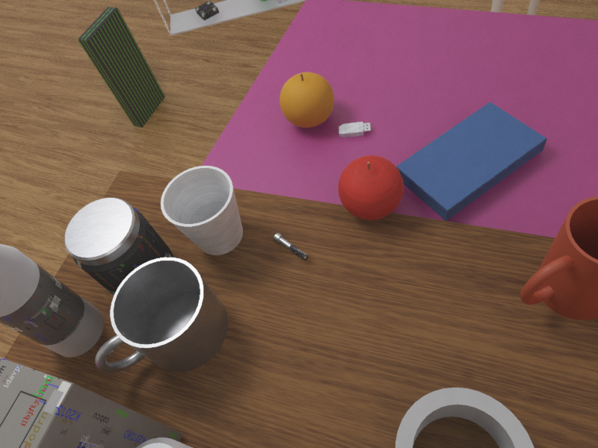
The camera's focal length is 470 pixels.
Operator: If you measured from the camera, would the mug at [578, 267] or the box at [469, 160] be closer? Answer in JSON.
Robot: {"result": "mug"}
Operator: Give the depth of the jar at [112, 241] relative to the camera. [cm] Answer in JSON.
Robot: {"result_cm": 46.1}
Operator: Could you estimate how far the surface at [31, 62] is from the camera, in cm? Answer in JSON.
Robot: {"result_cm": 218.7}
